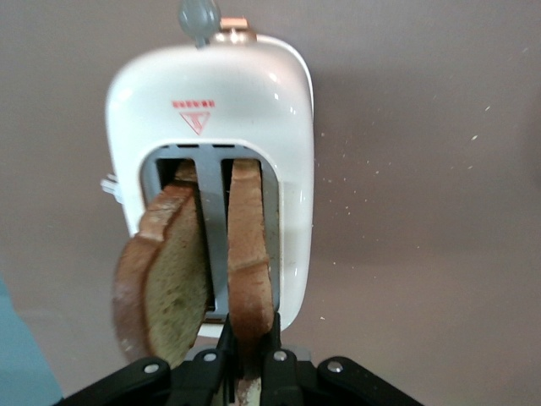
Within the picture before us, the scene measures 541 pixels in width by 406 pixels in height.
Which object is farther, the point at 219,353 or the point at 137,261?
the point at 137,261

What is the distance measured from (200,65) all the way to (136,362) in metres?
0.15

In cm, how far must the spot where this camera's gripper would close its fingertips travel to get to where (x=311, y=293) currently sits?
30.5

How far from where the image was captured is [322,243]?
1.363 ft

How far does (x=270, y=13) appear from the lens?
299 millimetres

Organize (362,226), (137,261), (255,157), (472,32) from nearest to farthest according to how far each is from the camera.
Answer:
(137,261) → (255,157) → (472,32) → (362,226)

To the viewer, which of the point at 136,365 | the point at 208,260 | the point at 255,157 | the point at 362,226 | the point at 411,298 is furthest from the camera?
the point at 411,298

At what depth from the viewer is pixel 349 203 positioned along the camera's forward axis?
38.6cm

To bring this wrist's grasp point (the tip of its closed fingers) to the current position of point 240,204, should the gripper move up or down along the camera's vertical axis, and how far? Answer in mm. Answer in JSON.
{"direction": "up", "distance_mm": 63}

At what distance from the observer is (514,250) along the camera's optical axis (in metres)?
0.40

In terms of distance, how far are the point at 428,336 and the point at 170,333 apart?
42.5 cm

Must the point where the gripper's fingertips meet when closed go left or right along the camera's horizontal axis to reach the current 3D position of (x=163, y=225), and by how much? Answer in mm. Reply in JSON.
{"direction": "left", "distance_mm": 50}

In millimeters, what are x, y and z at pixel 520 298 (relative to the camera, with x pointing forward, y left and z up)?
(436, -331, -123)

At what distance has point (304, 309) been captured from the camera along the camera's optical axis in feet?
1.55

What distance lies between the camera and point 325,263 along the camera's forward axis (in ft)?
1.41

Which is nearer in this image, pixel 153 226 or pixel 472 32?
pixel 153 226

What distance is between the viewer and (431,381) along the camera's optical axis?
529mm

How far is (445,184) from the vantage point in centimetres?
36.7

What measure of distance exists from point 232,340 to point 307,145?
0.385 ft

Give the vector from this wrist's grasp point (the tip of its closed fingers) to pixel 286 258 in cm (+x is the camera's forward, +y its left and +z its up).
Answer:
(6.3, -1.9, 2.6)

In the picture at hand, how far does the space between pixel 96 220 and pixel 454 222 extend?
0.45 m

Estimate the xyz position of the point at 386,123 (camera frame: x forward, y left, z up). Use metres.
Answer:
(0.340, -0.118, 0.086)

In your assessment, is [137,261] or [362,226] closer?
[137,261]

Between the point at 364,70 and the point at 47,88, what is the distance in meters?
0.33

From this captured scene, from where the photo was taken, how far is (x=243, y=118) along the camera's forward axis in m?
0.18

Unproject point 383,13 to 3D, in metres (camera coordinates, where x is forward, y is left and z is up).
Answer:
(0.294, -0.099, 0.174)

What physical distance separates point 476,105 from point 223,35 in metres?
0.25
